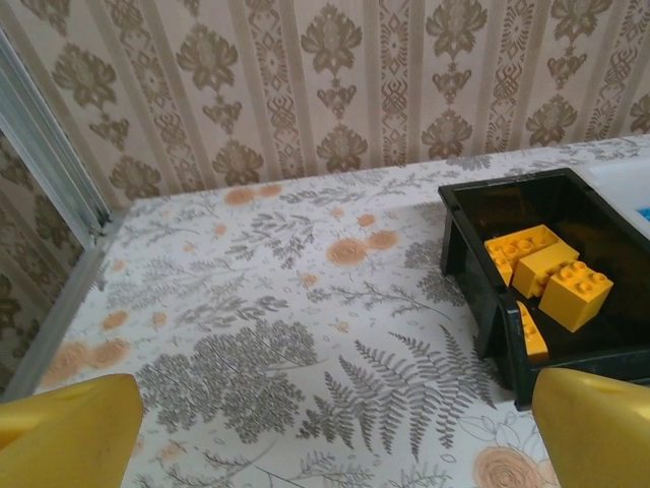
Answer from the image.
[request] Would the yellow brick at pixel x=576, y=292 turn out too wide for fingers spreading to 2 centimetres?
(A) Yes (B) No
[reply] (A) Yes
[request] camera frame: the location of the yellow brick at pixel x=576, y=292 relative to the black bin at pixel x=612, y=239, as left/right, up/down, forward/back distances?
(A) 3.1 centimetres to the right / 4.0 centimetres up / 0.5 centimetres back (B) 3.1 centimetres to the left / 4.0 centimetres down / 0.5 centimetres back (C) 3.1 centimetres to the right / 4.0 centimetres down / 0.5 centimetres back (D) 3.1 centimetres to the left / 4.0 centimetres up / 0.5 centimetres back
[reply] (B) 3.1 centimetres to the left / 4.0 centimetres down / 0.5 centimetres back
